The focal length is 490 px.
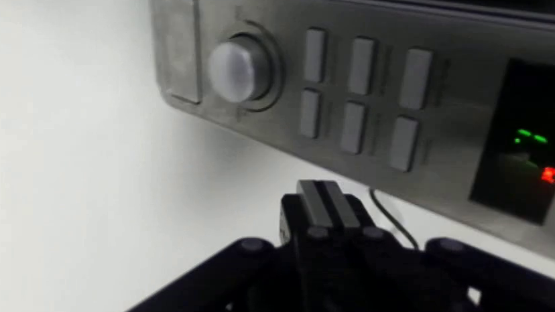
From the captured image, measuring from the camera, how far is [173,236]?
34.7 cm

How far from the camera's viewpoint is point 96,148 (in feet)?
0.887

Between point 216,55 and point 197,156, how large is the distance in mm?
126

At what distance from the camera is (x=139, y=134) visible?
0.292 metres

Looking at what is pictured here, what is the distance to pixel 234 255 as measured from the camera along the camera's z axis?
0.117m

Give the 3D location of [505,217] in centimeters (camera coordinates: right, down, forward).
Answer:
(7.6, 2.1, 17.1)

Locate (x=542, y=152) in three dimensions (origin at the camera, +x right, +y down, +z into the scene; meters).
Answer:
(0.080, -0.001, 0.157)

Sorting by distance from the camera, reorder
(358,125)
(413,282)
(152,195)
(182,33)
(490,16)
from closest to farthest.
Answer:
(413,282)
(490,16)
(358,125)
(182,33)
(152,195)

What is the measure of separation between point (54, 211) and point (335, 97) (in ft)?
0.548

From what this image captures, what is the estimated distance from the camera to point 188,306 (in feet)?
0.322

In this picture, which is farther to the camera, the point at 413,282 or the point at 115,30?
the point at 115,30

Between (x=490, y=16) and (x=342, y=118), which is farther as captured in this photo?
(x=342, y=118)

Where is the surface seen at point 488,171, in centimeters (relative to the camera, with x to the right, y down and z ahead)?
(7.0, 0.5, 16.9)

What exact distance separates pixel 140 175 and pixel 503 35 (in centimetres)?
22.0

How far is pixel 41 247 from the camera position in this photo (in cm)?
26.2

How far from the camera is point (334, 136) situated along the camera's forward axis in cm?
21.0

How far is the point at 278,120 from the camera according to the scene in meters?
0.229

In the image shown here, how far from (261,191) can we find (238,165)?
0.154ft

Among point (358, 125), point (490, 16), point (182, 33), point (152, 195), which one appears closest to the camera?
point (490, 16)

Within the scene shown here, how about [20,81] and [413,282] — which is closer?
[413,282]

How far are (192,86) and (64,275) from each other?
0.443 feet

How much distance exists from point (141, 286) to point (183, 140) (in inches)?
4.26

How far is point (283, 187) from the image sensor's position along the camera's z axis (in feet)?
1.457
